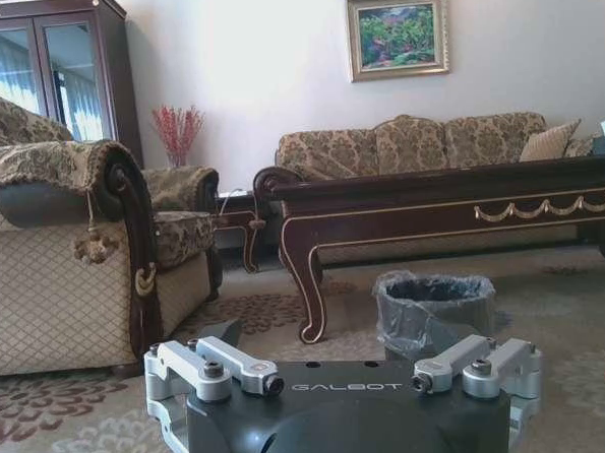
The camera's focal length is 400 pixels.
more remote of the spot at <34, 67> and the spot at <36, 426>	The spot at <34, 67>.
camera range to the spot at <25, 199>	3.1 ft.
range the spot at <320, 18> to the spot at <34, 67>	7.1 ft.
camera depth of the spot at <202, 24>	10.8 ft.
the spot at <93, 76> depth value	9.7 ft.
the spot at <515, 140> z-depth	9.6 ft.
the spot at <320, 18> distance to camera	10.7 ft.
